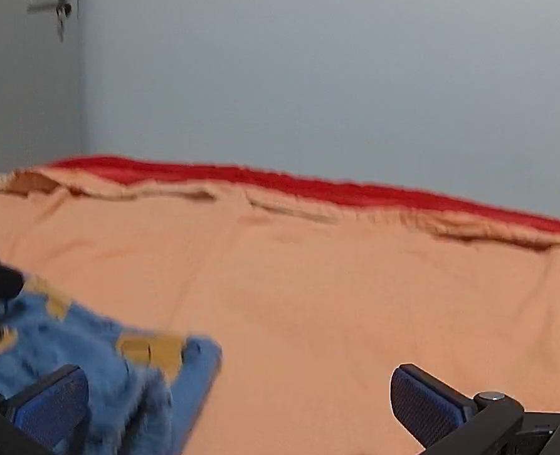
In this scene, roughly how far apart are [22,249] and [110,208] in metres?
0.126

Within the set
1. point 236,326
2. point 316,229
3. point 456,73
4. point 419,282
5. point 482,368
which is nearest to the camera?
point 482,368

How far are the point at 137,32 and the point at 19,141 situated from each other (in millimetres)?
583

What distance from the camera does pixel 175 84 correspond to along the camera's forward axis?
4.913ft

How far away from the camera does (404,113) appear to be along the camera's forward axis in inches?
53.14

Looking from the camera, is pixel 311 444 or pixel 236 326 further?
pixel 236 326

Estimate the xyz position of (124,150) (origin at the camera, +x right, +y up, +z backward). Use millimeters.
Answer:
(-556, 285, -1619)

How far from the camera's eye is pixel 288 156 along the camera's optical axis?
1481 mm

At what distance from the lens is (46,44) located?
1.434m

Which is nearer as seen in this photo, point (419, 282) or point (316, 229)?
point (419, 282)

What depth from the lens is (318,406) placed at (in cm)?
21.0

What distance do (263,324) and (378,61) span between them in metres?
1.225

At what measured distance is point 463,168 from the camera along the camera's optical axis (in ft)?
4.430

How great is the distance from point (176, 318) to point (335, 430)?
0.407ft

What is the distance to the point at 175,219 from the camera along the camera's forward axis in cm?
43.9

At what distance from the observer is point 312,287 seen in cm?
32.3

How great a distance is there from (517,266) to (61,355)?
14.15 inches

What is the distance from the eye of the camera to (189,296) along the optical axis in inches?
11.93

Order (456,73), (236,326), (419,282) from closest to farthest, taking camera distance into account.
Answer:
1. (236,326)
2. (419,282)
3. (456,73)

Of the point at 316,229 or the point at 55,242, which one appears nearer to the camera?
the point at 55,242

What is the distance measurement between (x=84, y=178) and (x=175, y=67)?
1.057 m

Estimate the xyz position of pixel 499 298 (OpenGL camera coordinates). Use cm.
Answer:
(16.3, -5.0, -31.8)

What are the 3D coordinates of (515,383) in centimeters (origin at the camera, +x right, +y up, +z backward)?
(13.0, -8.2, -22.3)
